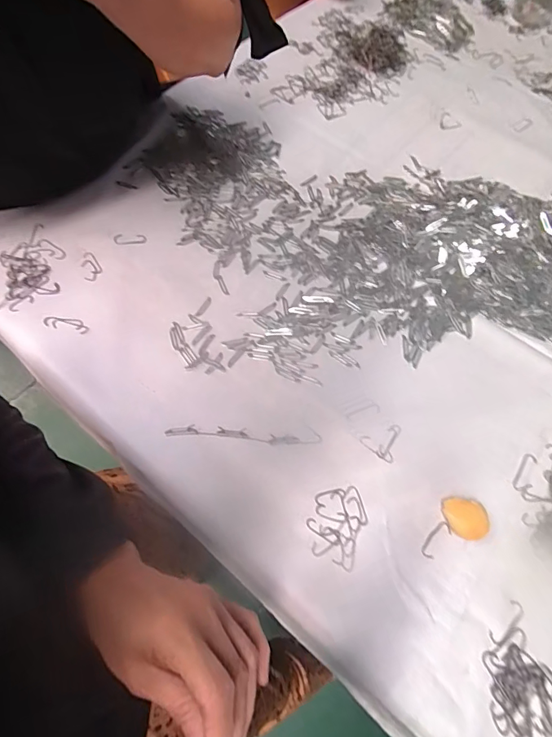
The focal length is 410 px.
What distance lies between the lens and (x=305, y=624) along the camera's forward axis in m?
0.409

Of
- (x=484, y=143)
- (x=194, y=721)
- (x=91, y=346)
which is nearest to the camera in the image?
(x=194, y=721)

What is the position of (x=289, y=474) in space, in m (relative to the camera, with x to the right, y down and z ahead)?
(0.014, 0.113, 0.451)

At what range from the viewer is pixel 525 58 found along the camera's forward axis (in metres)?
0.790

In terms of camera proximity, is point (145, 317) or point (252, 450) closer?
point (252, 450)

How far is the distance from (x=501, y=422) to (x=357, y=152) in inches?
18.04

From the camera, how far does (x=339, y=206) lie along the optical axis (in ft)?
1.979

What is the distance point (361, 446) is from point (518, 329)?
0.889 ft

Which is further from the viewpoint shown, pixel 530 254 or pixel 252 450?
pixel 530 254

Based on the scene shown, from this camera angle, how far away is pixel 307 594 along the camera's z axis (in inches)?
16.28

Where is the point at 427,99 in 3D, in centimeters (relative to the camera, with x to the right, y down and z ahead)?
(27.4, -49.0, 71.4)

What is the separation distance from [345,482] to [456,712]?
0.208 meters

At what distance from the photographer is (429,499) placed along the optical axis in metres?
0.455

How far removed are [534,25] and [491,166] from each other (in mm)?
482

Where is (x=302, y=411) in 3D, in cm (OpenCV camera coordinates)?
(3.0, 4.8, 48.2)

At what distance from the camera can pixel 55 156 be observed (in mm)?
464

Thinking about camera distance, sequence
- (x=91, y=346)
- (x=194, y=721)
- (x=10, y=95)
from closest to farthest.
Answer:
(x=194, y=721) → (x=10, y=95) → (x=91, y=346)

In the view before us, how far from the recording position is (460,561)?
1.427 ft

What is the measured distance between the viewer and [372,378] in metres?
0.504

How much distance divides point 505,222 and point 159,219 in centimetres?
48.7

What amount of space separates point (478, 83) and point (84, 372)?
0.864 m

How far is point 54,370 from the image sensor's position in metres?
0.480
